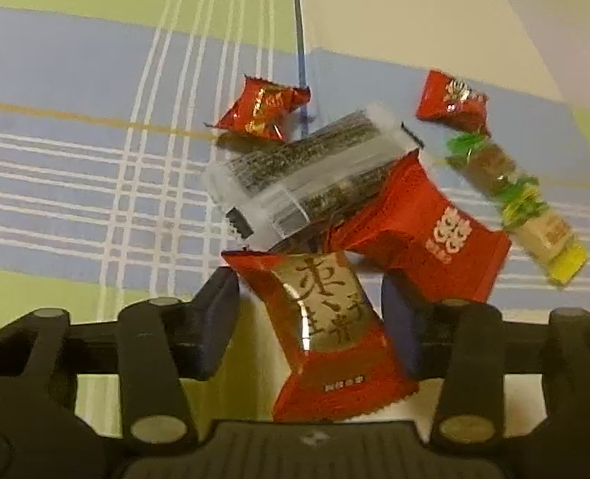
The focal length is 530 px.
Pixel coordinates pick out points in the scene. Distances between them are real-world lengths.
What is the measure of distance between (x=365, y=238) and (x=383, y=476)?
0.126 meters

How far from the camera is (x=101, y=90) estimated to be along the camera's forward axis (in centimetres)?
21.6

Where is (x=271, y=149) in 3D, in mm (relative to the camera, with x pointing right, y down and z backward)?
(-9, -34, -200)

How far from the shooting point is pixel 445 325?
104 millimetres

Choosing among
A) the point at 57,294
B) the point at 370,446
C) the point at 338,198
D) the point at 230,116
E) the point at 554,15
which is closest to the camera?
the point at 370,446

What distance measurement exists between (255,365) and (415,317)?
0.250 ft

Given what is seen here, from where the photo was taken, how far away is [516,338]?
96 millimetres

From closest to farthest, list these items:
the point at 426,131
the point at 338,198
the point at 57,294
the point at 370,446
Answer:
the point at 370,446 < the point at 57,294 < the point at 338,198 < the point at 426,131

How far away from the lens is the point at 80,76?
0.218 metres

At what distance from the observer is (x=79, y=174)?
0.192 meters

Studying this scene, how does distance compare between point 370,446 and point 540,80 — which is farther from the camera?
point 540,80

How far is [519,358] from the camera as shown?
0.315ft

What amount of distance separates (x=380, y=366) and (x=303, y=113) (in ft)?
0.418

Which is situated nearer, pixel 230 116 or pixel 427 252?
pixel 427 252

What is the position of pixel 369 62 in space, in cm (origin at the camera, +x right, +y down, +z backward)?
(4.0, -9.5, -27.1)

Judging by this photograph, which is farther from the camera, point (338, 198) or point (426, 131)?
point (426, 131)

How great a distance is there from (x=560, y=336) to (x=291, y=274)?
91 mm

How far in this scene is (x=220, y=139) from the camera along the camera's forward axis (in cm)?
21.9

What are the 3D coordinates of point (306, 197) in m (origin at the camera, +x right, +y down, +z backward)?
(0.004, -0.015, -0.186)

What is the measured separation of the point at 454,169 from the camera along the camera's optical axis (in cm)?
23.8

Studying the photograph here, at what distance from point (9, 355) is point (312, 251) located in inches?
4.32

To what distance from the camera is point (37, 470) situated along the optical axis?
0.178 ft

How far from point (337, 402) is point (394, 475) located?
10.3cm
